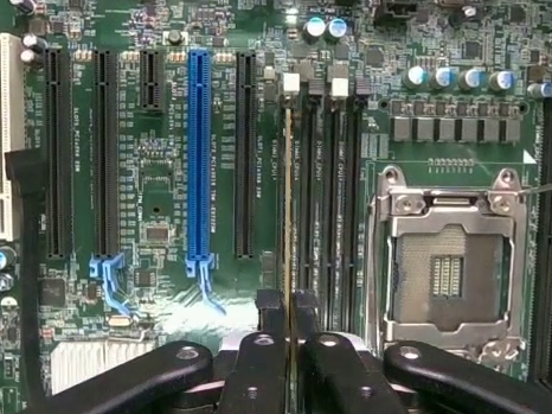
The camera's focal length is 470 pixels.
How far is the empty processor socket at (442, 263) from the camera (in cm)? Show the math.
Physical span ≈ 6.8 cm
Edges: (386, 262), (525, 265)
Span in the image = √((525 − 386)² + (265 − 262)²) = 139 px
Depth = focal length × physical span / span in the image = 470 × 6.8 / 139 = 23.0 cm
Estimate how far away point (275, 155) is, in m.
0.21
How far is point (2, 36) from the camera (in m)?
0.19
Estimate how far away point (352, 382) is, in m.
0.09
